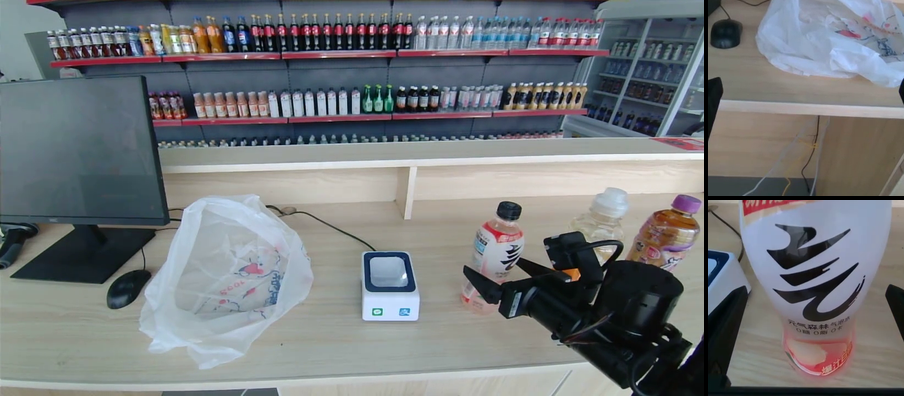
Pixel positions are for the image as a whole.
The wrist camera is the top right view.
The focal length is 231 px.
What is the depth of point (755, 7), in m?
0.565
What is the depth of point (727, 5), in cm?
56.1
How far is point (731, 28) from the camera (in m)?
0.399
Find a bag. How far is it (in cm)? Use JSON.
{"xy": [841, 23], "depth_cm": 50.4}
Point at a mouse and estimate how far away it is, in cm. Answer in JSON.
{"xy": [726, 31], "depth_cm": 39.1}
